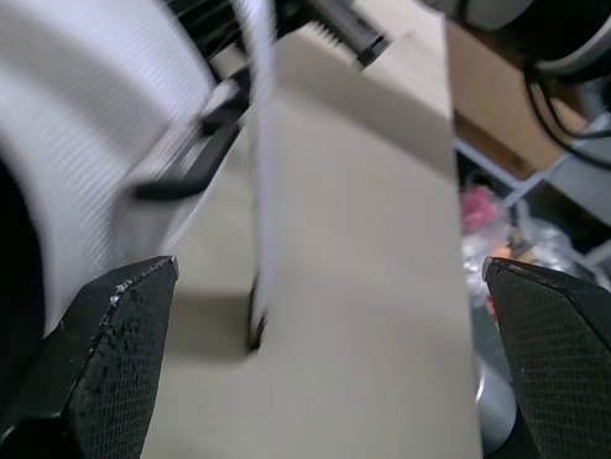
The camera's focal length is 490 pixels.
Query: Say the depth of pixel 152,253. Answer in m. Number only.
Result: 0.109
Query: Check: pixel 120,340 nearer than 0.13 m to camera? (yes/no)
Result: Yes
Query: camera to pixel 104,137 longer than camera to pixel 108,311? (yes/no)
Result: Yes
